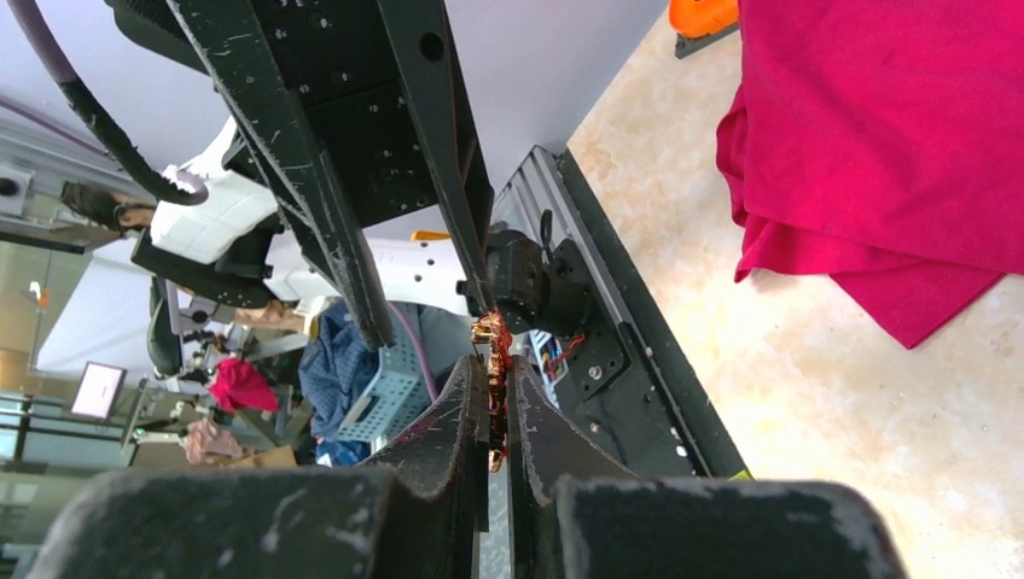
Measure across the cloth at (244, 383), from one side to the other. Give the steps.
Actual size: about 24.1 cm
Edge pixels: (244, 361), (244, 407)
Size in the image = 407 - 361 = 46 px
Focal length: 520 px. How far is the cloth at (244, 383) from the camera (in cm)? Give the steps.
Distance = focal length * actual size / size in the image = 520 * 24.1 / 46 = 272.4 cm
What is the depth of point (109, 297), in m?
3.197
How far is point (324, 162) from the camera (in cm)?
14.9
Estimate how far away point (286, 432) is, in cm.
364.8
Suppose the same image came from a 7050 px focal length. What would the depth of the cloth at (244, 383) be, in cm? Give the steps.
Distance = focal length * actual size / size in the image = 7050 * 24.1 / 46 = 3693.6 cm
